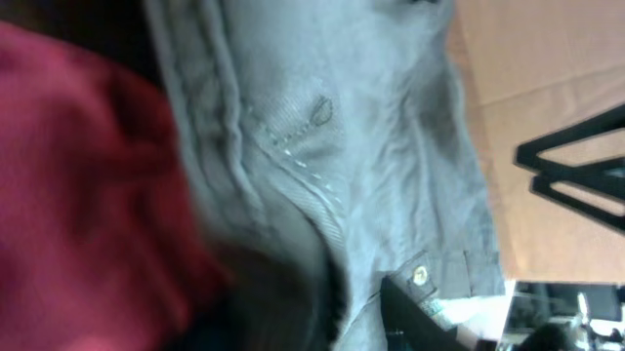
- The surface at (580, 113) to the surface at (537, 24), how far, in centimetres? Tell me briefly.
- From the surface at (580, 113) to the surface at (537, 24) it is 19.4 centimetres.
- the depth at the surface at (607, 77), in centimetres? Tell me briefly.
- Along the camera's viewing axis, the surface at (607, 77) is 57.9 centimetres out.
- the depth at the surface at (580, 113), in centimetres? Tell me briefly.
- The distance between the lens and the surface at (580, 113) is 61.2 centimetres.
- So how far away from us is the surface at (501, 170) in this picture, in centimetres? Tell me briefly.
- The range from the camera to the surface at (501, 170) is 71.6 centimetres.
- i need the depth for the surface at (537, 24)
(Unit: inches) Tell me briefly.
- From where the picture was taken, the surface at (537, 24) is about 24.4 inches away.
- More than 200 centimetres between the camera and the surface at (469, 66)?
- no
